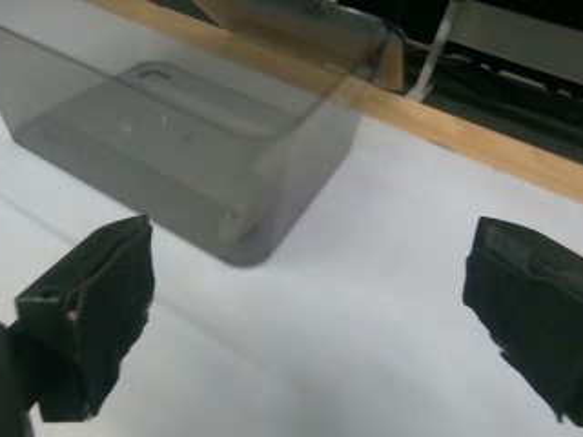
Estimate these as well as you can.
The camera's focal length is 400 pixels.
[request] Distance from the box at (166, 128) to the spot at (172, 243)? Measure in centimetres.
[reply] Close to 8.3 centimetres.
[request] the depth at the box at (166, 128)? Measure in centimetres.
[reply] The box at (166, 128) sits about 18.5 centimetres away.
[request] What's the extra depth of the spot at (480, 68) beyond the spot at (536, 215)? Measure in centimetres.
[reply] I'd say 159.9 centimetres.
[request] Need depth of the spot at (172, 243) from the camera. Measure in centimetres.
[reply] About 24.2 centimetres from the camera.
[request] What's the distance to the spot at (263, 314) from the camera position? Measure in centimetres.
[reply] Somewhere near 22.0 centimetres.
